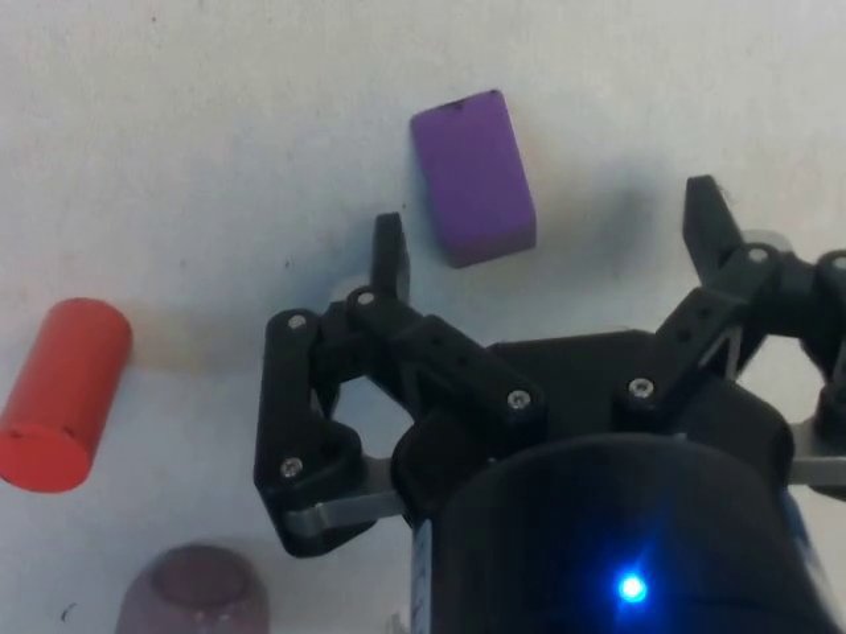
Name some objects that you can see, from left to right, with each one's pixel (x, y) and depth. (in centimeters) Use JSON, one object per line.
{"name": "red cylinder", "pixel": [54, 416], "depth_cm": 23.8}
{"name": "purple block", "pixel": [481, 201], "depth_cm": 24.7}

